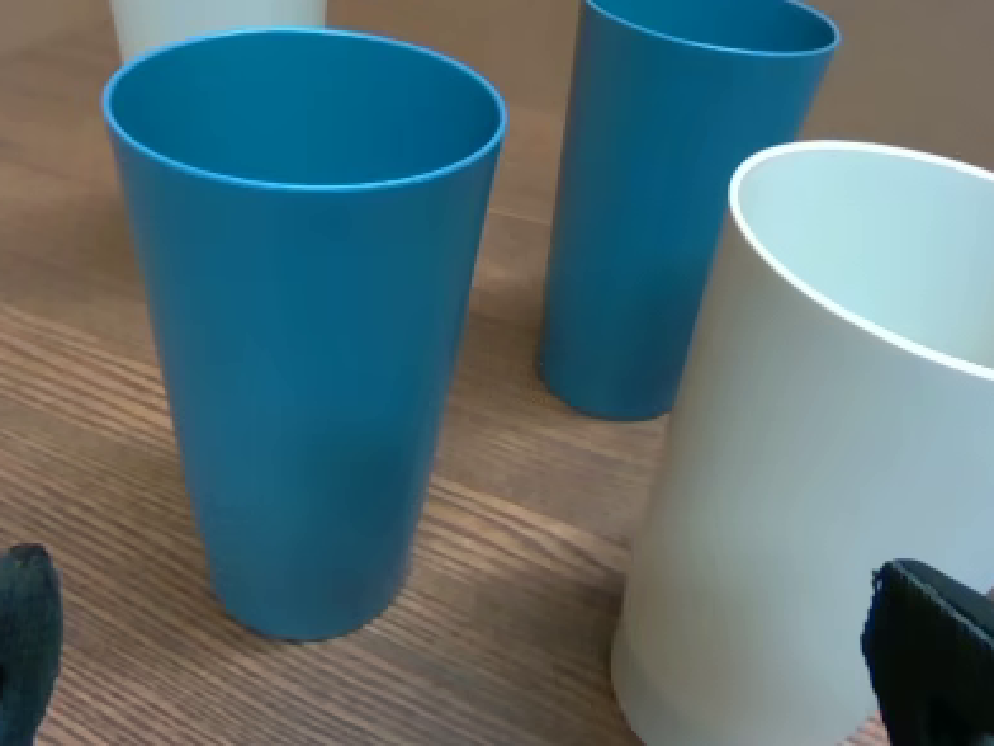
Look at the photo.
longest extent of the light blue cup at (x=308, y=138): 16.7 centimetres
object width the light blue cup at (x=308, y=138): 7.4 centimetres
